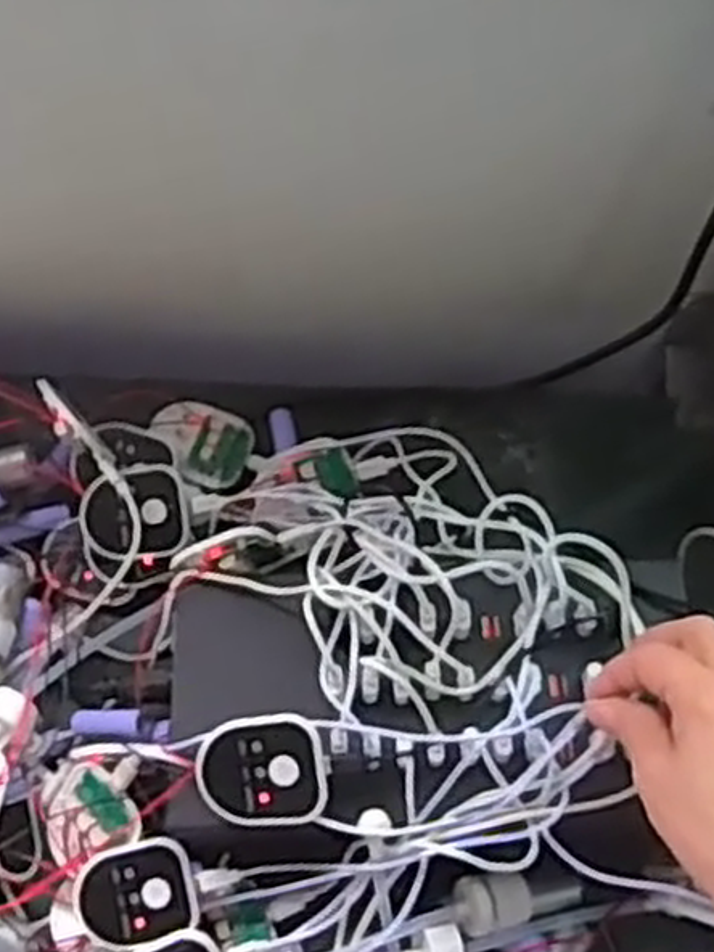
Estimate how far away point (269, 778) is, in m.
0.54
